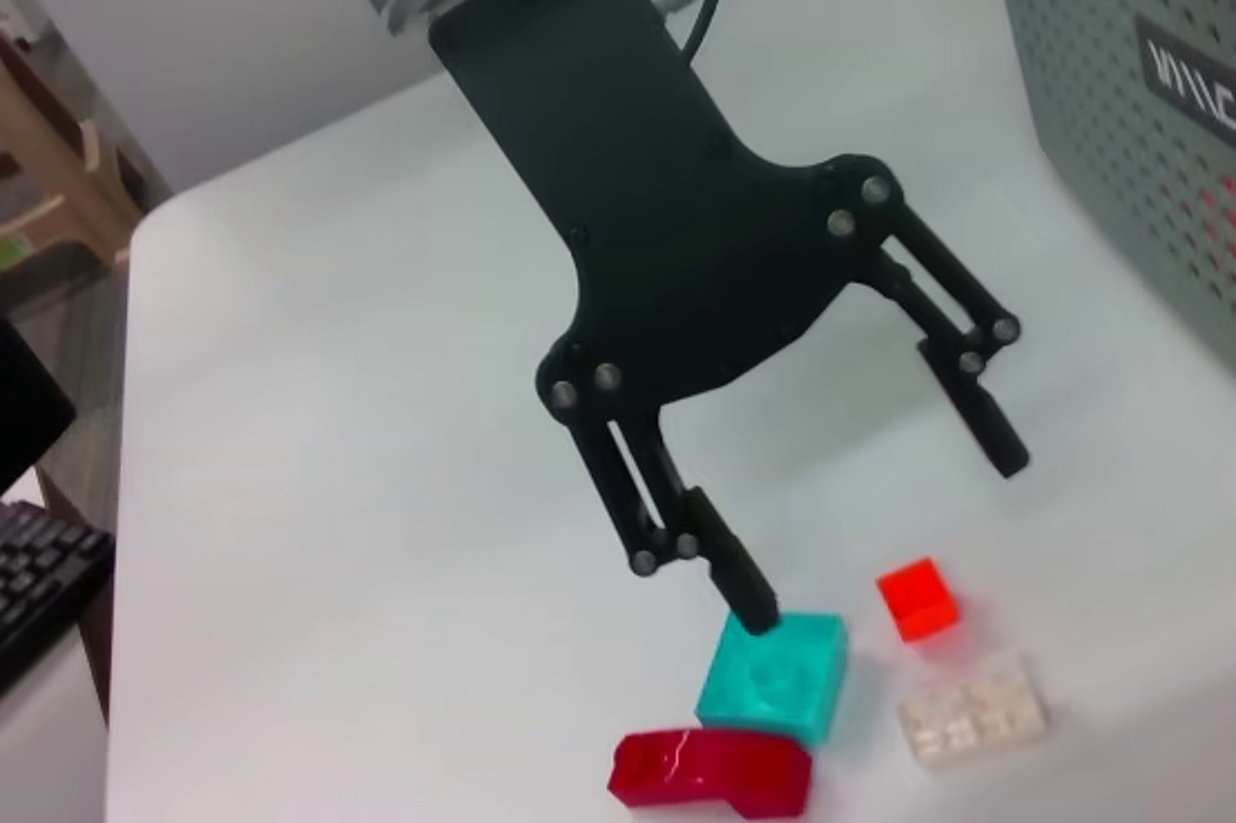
To describe the teal block at [775, 683] compared to the small orange-red block at [920, 601] in real life, which word is accurate, smaller or bigger?
Answer:
Bigger.
If a label said the small orange-red block at [920, 601] is shorter than the teal block at [775, 683], would the label be inaccurate?
Answer:
No.
If the teal block at [775, 683] and the whitish translucent studded block at [985, 712] traded places in a tray, with the whitish translucent studded block at [985, 712] moving to where the teal block at [775, 683] is, which way in the image would the whitish translucent studded block at [985, 712] move, left or right?
Answer:
Left.
A crop window starts centred on the image; to bring it closer to the whitish translucent studded block at [985, 712], should it slide right or left?
Answer:
Right.
